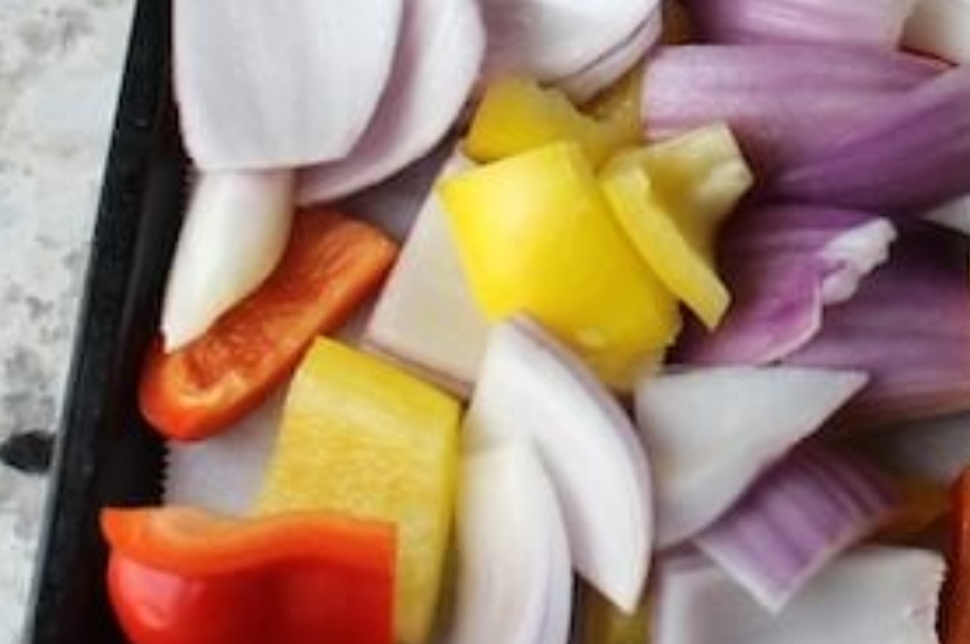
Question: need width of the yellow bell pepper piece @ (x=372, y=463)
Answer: 31 mm

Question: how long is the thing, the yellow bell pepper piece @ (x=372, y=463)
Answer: 46 mm

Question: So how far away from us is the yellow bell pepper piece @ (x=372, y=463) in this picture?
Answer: 653 mm

